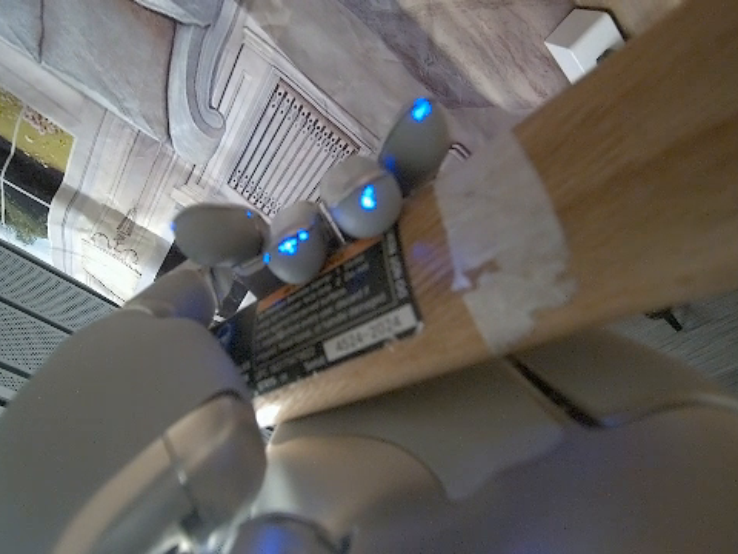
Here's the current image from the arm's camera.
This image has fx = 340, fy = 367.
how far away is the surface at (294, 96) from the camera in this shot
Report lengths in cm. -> About 46.9 cm
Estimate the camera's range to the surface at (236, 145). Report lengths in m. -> About 0.515 m
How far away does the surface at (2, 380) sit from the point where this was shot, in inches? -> About 37.0 in
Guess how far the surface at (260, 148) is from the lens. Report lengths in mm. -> About 515 mm
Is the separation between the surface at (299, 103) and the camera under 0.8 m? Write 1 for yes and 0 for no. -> 1
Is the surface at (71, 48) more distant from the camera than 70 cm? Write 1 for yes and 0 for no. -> 0
